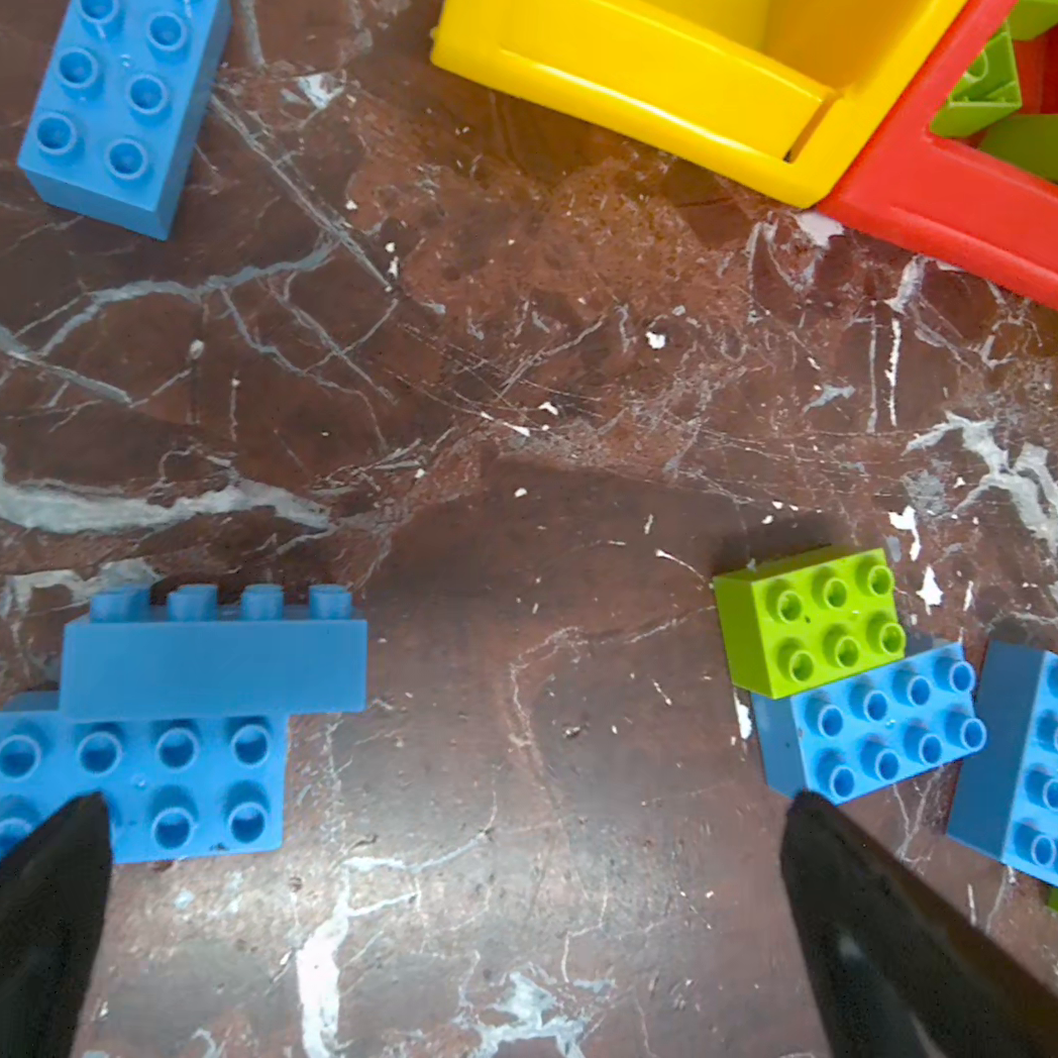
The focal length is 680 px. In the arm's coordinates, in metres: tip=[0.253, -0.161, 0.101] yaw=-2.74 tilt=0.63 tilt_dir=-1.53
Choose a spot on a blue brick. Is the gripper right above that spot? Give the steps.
Blue brick: pixel (1029, 812)
Spot straight below the gripper: (367, 723)
Error right in the image ≈ 0.212 m
Error up in the image ≈ -0.042 m
Image right, in the arm's axes = (cos(yaw), sin(yaw)) = (cos(-2.74), sin(-2.74)) = (-0.920, -0.391)
Image up, in the arm's axes = (-sin(yaw), cos(yaw)) = (0.391, -0.920)
Move = error right × image right + error up × image up = 0.212 × (-0.920, -0.391) + (-0.042) × (0.391, -0.920) = (-0.211, -0.044) m
Target = tip + move = (0.253, -0.161) + (-0.211, -0.044) = (0.042, -0.205) m
Distance to move = √((-0.211)² + (-0.044)²) = 0.216 m
Lined up (within 0.02 m)? 0.216 ≥ 0.02, so no
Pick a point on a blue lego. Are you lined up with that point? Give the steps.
Blue lego: pixel (188, 777)
Spot straight below the gripper: (367, 723)
Error right in the image ≈ -0.040 m
Error up in the image ≈ -0.011 m
Image right, in the arm's axes = (cos(yaw), sin(yaw)) = (cos(-2.74), sin(-2.74)) = (-0.920, -0.391)
Image up, in the arm's axes = (-sin(yaw), cos(yaw)) = (0.391, -0.920)
Move = error right × image right + error up × image up = -0.040 × (-0.920, -0.391) + (-0.011) × (0.391, -0.920) = (0.032, 0.026) m
Target = tip + move = (0.253, -0.161) + (0.032, 0.026) = (0.285, -0.135) m
Distance to move = √(0.032² + 0.026²) = 0.041 m
Lined up (within 0.02 m)? 0.041 ≥ 0.02, so no
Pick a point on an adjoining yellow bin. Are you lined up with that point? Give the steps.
Adjoining yellow bin: pixel (720, 0)
Spot straight below the gripper: (367, 723)
Error right in the image ≈ 0.120 m
Error up in the image ≈ 0.206 m
Image right, in the arm's axes = (cos(yaw), sin(yaw)) = (cos(-2.74), sin(-2.74)) = (-0.920, -0.391)
Image up, in the arm's axes = (-sin(yaw), cos(yaw)) = (0.391, -0.920)
Move = error right × image right + error up × image up = 0.120 × (-0.920, -0.391) + 0.206 × (0.391, -0.920) = (-0.030, -0.236) m
Target = tip + move = (0.253, -0.161) + (-0.030, -0.236) = (0.223, -0.397) m
Distance to move = √((-0.030)² + (-0.236)²) = 0.238 m
Lined up (within 0.02 m)? 0.238 ≥ 0.02, so no
